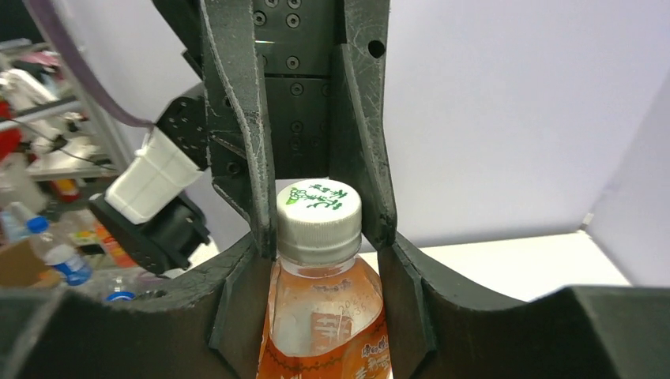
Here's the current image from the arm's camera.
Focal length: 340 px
[request] how far away is the wide orange bottle near (326, 337) from the camera in this shot
[mm]
[reply] 110 mm from the camera.
[request] Please tell me the depth of the label near (359, 361) as seen from the camera. [mm]
[reply] 112 mm or so.
[request] Does the white cap near (319, 201) measure less than 40 mm from side to side?
[reply] yep
[request] What's the distance to the white cap near (319, 201) from the camera position, in mm?
[reply] Its depth is about 113 mm.
